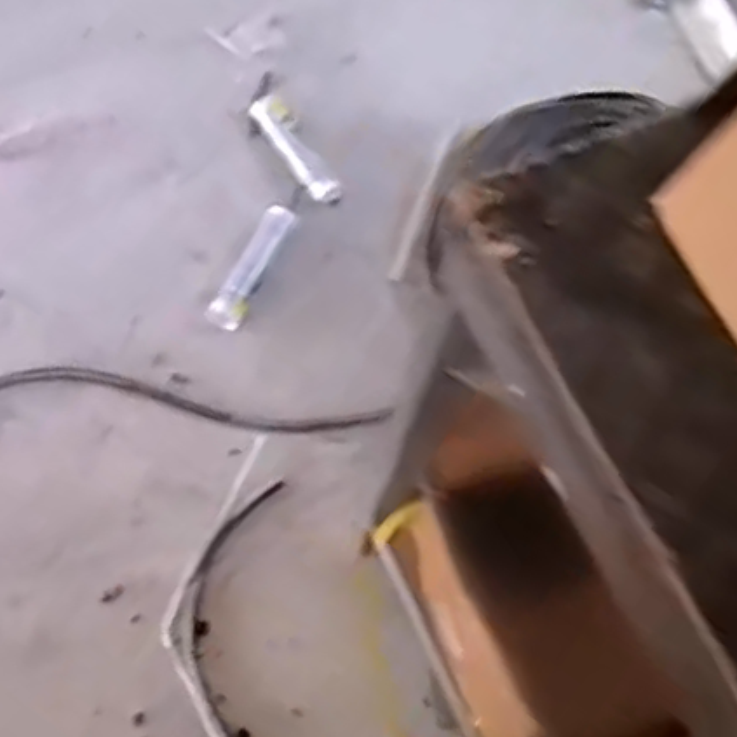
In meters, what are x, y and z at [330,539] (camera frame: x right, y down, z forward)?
(-0.057, 0.247, 1.445)

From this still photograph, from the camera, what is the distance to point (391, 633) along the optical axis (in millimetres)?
1410

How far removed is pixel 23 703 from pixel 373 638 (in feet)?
1.58

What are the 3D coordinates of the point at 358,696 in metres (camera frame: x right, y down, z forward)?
(-0.016, 0.452, 1.378)

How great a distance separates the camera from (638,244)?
0.72 metres

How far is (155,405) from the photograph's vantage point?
58.09 inches

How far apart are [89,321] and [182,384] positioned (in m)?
0.18

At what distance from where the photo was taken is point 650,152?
74.6 cm

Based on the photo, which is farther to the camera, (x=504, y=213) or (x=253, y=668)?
(x=253, y=668)

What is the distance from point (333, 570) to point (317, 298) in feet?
1.44

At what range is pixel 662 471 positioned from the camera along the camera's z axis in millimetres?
664

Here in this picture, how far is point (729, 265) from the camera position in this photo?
26.84 inches

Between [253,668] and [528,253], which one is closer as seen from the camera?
[528,253]

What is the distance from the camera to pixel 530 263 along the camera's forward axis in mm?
720

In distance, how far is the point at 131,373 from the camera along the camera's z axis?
1547 mm

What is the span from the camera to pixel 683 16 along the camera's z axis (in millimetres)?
1936

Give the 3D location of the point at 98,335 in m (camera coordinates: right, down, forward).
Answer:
(-0.425, -0.052, 1.556)

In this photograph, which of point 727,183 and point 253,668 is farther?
point 253,668

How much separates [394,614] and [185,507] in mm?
335

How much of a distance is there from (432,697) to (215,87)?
3.503ft

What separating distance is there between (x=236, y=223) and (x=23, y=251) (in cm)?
34.6
